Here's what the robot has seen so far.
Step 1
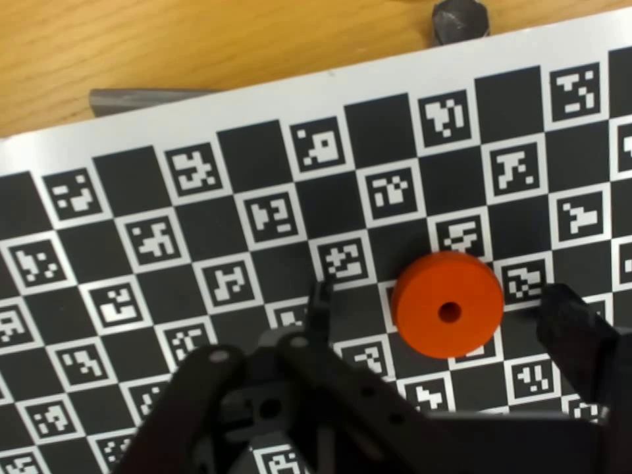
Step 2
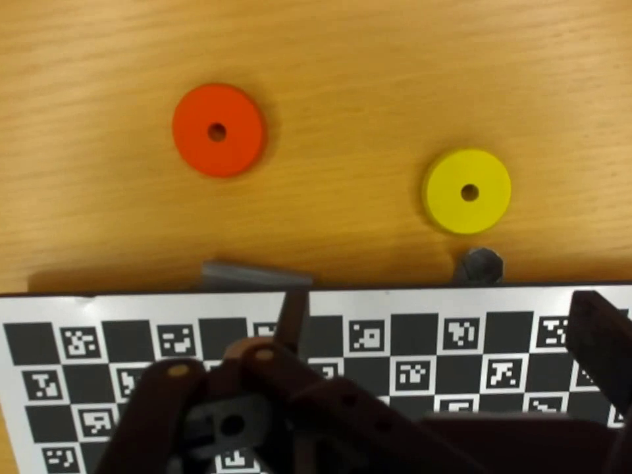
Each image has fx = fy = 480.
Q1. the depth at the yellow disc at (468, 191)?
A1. approximately 202 mm

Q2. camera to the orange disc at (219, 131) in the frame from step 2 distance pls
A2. approximately 201 mm

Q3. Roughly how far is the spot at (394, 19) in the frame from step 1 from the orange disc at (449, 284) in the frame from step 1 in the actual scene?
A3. approximately 89 mm

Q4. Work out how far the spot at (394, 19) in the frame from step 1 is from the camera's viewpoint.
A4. approximately 158 mm

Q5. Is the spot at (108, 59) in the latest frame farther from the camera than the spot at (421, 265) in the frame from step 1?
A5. yes

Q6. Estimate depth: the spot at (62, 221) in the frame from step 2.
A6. approximately 218 mm

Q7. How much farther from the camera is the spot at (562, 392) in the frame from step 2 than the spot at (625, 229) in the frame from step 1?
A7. 54 mm

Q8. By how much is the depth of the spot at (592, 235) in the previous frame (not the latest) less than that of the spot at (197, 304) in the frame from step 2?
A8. 46 mm

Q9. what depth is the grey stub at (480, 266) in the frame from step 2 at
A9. approximately 206 mm

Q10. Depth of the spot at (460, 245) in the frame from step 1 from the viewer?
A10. approximately 160 mm

